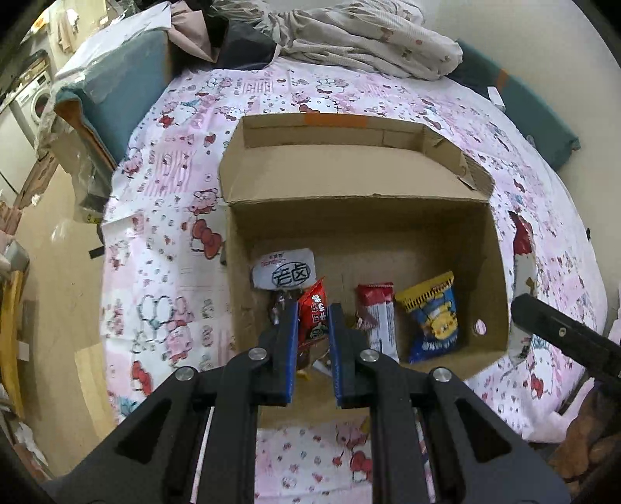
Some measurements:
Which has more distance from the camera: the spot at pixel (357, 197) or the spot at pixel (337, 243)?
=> the spot at pixel (337, 243)
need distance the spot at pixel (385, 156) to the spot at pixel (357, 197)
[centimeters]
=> roughly 14 centimetres
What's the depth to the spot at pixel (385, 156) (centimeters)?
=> roughly 29 centimetres
